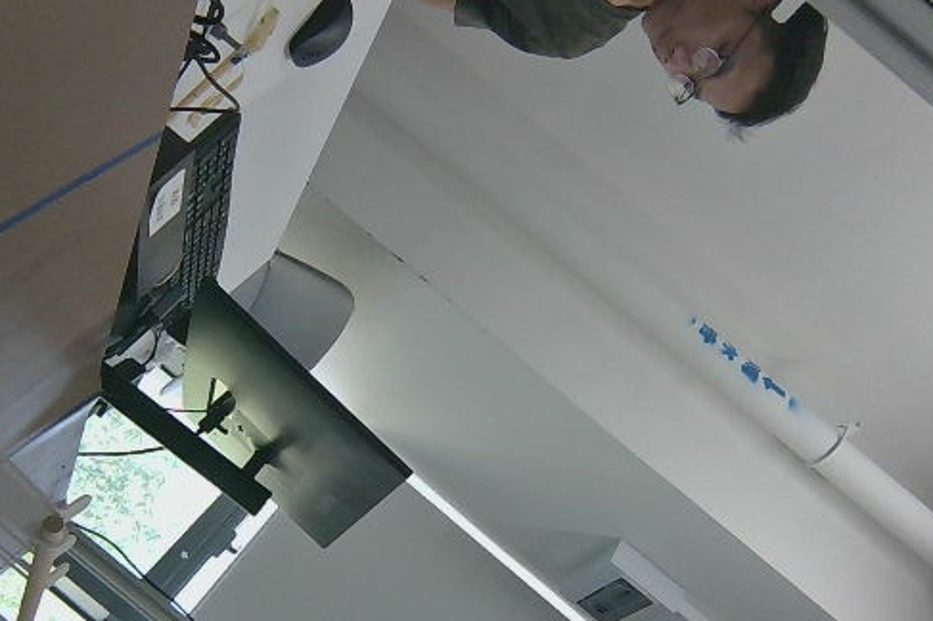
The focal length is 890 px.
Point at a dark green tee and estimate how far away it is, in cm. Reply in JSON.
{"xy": [545, 8], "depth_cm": 145.4}
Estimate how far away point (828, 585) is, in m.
2.390
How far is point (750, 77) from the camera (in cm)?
128.1
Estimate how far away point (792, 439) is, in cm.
244.0
